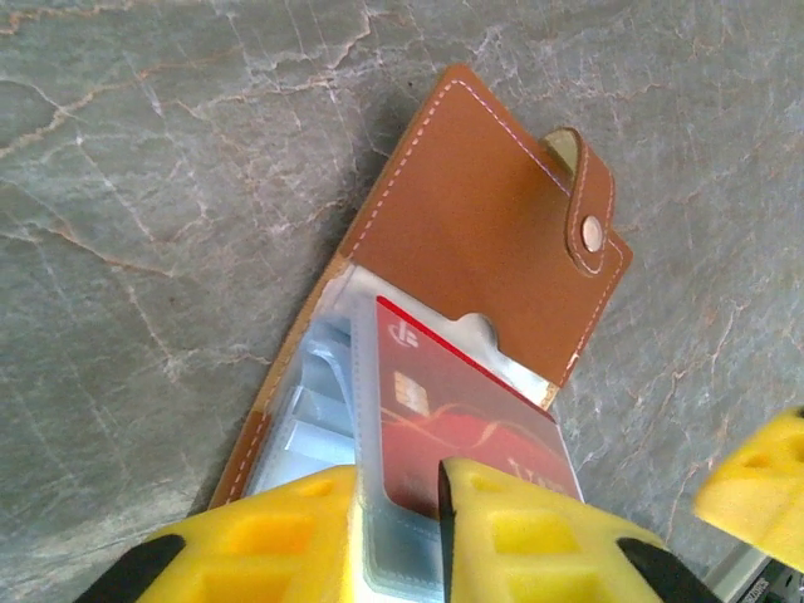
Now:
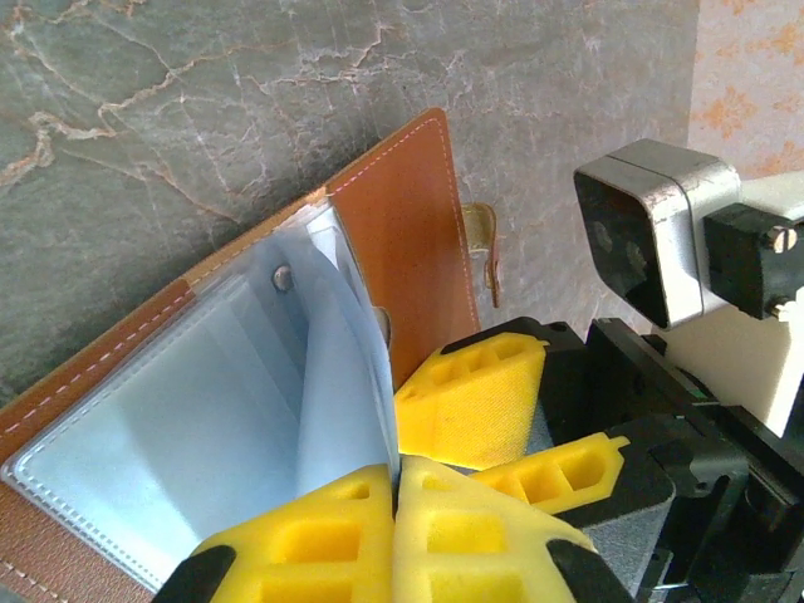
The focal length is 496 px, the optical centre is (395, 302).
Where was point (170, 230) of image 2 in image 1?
[74, 294]
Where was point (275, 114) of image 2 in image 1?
[216, 142]
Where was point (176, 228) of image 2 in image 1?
[83, 291]
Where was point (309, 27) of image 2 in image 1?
[259, 28]
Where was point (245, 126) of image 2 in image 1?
[173, 160]
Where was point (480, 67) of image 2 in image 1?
[529, 43]
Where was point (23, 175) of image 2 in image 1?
out of view
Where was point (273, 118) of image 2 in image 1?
[212, 147]
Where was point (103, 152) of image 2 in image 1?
out of view
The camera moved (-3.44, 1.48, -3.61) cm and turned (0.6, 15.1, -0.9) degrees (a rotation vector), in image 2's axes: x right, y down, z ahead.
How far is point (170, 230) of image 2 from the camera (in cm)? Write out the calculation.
Match in image 1: (74, 294)
Lens distortion: small
Without the rotation = (74, 294) rotated by (-0.6, -15.1, 0.9) degrees = (-156, 290)
Shift in x = -156 - 170 = -326 px
Pixels from centre = -156 - 395 = -551 px
Depth = (focal length * move right - pixels from centre * move ahead) / shift = (496 * (-3.44) - (-551) * (-3.61)) / (-326) = (-1706.24 - 1989.11) / (-326) = -3695.35 / (-326) = 11.3 cm
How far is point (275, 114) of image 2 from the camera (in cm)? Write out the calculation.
Match in image 1: (216, 142)
Lens distortion: small
Without the rotation = (216, 142) rotated by (-0.6, -15.1, 0.9) degrees = (53, 121)
Shift in x = 53 - 275 = -222 px
Pixels from centre = 53 - 395 = -342 px
Depth = (focal length * move right - pixels from centre * move ahead) / shift = (496 * (-3.44) - (-342) * (-3.61)) / (-222) = (-1706.24 - 1234.62) / (-222) = -2940.86 / (-222) = 13.2 cm
